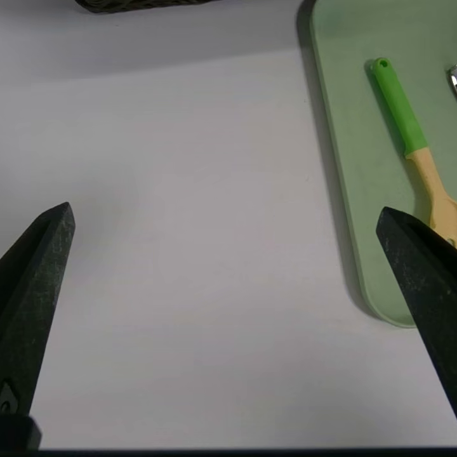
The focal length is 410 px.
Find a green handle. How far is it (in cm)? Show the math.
Location: (414, 140)
Edge pixels: (375, 60), (416, 150)
Size in the image = sqrt((416 - 375)**2 + (150 - 60)**2) = 99 px
True size ~ 7.5 cm
Depth = focal length * true size / size in the image = 410 * 7.5 / 99 = 31.1 cm
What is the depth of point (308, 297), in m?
0.301
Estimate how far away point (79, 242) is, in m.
0.298
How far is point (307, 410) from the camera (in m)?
0.293
